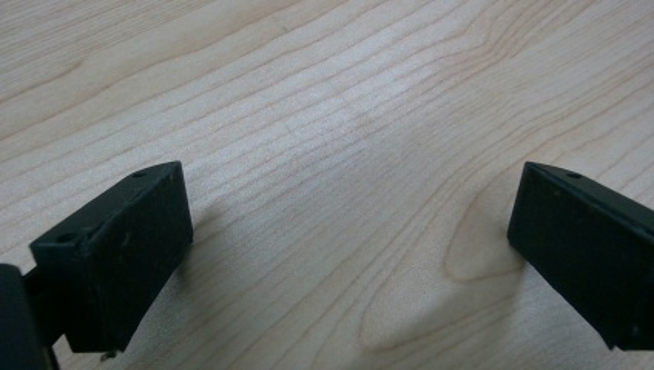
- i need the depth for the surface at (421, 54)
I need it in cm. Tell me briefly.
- Seen from the camera, the surface at (421, 54) lies at a depth of 12.3 cm.
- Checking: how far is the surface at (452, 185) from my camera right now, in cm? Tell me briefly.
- From the lens, the surface at (452, 185) is about 10.4 cm away.
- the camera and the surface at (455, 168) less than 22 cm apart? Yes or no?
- yes
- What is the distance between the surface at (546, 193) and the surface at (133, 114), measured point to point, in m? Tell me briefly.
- The Euclidean distance from the surface at (546, 193) to the surface at (133, 114) measures 0.123 m.
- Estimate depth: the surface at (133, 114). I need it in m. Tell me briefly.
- In camera coordinates, the surface at (133, 114) has a depth of 0.112 m.
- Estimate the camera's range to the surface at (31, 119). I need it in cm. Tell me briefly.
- From where the picture was taken, the surface at (31, 119) is about 11.1 cm away.
